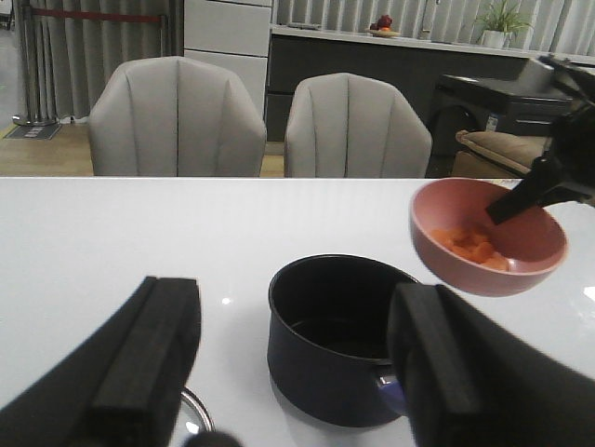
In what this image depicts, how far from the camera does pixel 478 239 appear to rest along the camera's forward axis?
1.426ft

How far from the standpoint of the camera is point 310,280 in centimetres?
51.2

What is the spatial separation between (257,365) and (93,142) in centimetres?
90.8

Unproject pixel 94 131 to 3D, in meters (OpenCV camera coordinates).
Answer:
(-0.515, -0.179, 1.159)

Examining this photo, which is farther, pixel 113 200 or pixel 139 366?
pixel 113 200

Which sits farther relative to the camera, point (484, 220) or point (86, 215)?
point (86, 215)

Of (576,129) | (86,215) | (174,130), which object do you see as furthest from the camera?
(174,130)

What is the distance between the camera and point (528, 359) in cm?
7.8

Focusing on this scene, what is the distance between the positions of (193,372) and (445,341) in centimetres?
40.7

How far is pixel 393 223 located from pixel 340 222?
10.0 cm

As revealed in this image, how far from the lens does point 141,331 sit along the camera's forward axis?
0.090m

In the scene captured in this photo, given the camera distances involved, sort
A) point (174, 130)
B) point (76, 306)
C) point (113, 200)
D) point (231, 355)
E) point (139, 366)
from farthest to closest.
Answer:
point (174, 130) > point (113, 200) > point (76, 306) > point (231, 355) > point (139, 366)

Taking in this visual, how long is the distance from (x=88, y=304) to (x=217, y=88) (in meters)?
0.904

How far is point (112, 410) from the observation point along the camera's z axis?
0.073 m

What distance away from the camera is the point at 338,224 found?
796mm

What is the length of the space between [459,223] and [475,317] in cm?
37.3

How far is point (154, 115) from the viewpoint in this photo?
1283mm

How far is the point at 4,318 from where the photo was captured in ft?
1.623

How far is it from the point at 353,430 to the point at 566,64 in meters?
0.354

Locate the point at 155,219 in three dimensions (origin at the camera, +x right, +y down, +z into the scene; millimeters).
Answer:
(-231, 27, 741)

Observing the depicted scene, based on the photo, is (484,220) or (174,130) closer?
(484,220)

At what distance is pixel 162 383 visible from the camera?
0.275ft

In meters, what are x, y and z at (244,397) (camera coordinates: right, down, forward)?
(-0.050, 0.182, 0.430)
